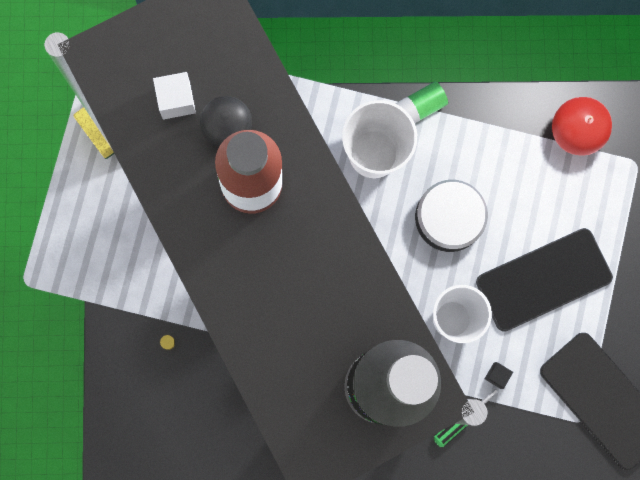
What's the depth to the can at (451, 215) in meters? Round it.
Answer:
1.3 metres
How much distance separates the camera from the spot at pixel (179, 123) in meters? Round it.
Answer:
0.9 metres
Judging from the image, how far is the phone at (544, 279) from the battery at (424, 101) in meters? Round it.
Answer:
0.3 metres
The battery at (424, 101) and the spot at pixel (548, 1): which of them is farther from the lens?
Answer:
the spot at pixel (548, 1)
